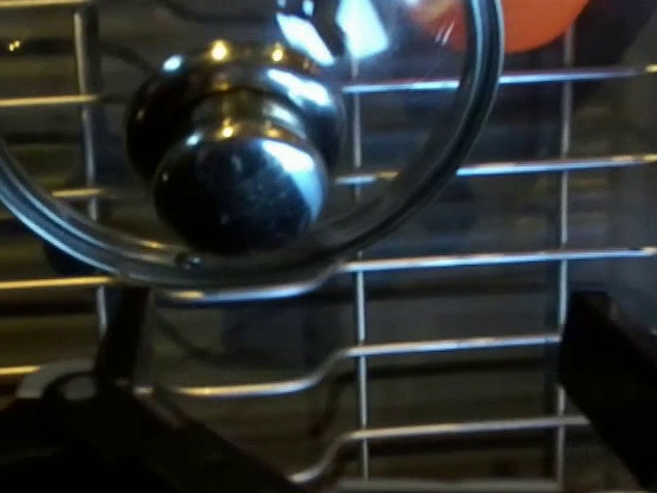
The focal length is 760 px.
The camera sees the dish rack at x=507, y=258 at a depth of 28.2 centimetres.
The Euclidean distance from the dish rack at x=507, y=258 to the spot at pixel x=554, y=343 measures 4.6 centimetres.
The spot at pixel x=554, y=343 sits 30.7 centimetres from the camera.
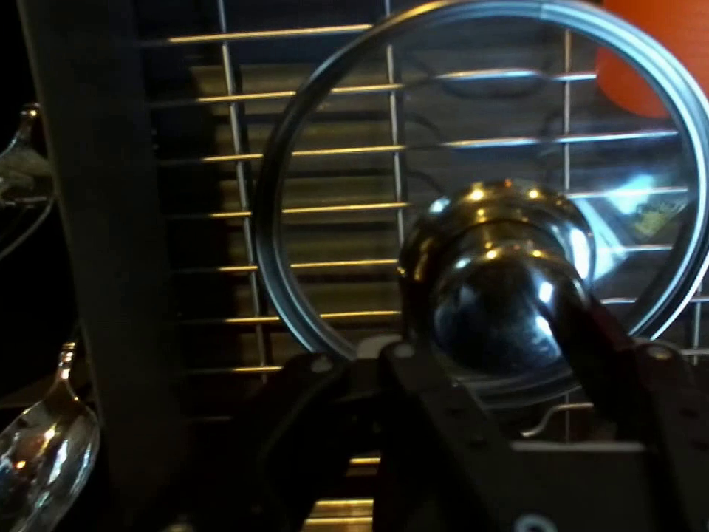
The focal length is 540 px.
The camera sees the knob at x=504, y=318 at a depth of 14.7 centimetres.
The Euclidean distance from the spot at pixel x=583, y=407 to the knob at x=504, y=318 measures 20.1 centimetres.
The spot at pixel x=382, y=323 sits 32.4 centimetres from the camera.
